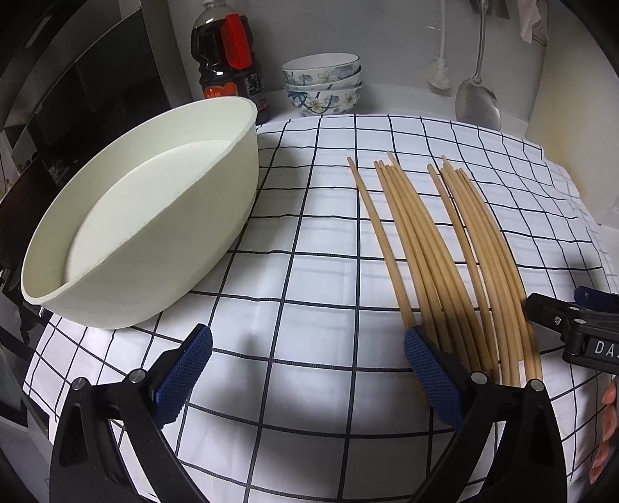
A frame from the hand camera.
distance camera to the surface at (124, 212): 208 mm.
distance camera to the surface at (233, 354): 130 mm.
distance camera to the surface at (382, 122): 274 mm.
